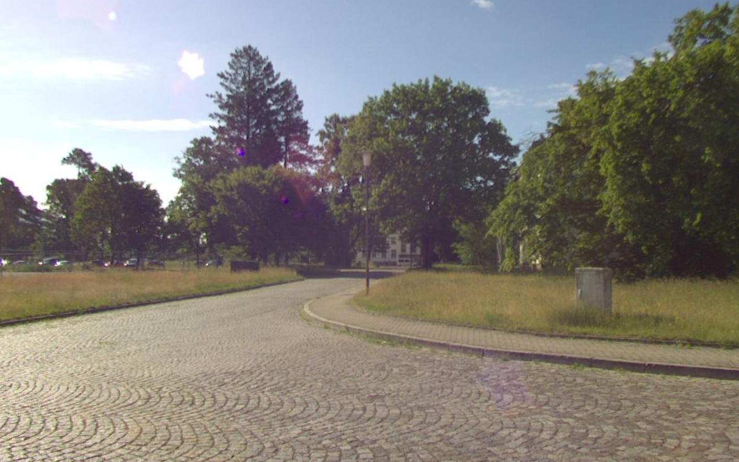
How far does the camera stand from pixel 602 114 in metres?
27.6

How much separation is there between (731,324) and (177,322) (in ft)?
41.7

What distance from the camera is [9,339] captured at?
13.2 metres

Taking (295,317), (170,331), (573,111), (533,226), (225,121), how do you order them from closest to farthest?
(170,331) → (295,317) → (533,226) → (573,111) → (225,121)

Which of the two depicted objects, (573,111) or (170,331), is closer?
(170,331)

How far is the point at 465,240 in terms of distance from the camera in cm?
6445

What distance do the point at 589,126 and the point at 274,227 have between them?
127 feet

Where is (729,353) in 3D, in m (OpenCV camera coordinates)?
(5.45, 1.82, 9.84)

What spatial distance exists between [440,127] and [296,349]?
1946 inches

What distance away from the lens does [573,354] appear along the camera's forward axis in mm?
10241

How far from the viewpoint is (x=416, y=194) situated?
52.6 meters

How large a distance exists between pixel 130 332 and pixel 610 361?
10431 mm

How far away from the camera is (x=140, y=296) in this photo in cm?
2453

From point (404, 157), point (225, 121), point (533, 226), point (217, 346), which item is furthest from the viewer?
point (225, 121)

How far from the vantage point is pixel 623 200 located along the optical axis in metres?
24.6

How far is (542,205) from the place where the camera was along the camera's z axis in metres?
28.6

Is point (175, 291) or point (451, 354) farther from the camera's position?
point (175, 291)

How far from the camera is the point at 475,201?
5370 centimetres

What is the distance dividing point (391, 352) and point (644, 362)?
4.26 m

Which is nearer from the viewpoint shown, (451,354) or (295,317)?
(451,354)

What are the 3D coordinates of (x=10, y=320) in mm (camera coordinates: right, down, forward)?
(-9690, 2335, 16155)

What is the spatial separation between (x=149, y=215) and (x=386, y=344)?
191ft

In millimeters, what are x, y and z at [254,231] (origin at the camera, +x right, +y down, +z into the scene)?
(-11324, 0, 60607)
